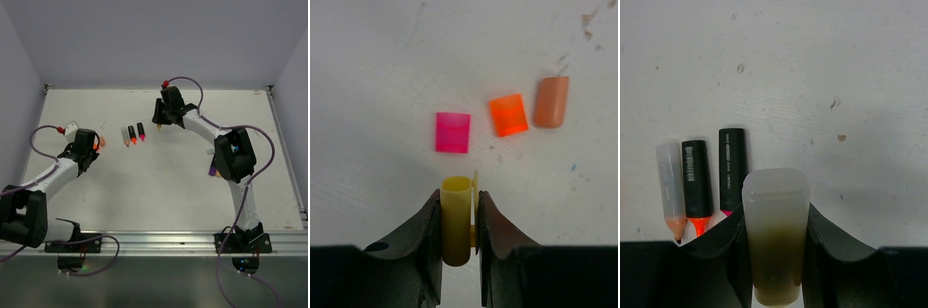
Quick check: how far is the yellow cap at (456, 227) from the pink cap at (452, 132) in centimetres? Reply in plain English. The distance is about 9.3 cm.
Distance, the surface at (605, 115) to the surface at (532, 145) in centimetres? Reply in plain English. Around 7.5 cm.
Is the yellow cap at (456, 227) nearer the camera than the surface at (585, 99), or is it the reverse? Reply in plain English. The yellow cap at (456, 227) is closer.
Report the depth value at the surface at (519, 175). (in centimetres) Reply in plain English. It's about 21.0 cm away.
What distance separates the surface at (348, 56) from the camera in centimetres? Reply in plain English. Depth: 19.2 cm.
